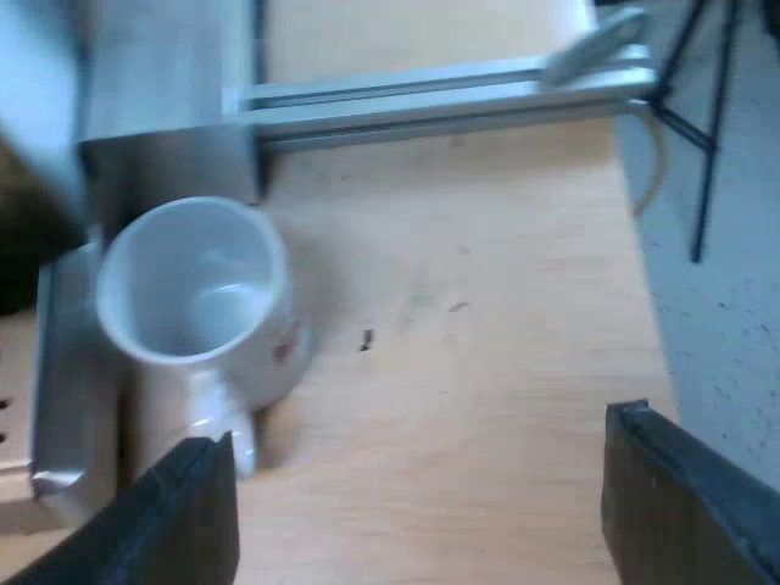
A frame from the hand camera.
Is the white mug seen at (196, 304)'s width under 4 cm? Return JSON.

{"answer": false}

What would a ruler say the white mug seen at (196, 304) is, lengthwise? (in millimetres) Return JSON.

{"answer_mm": 119}

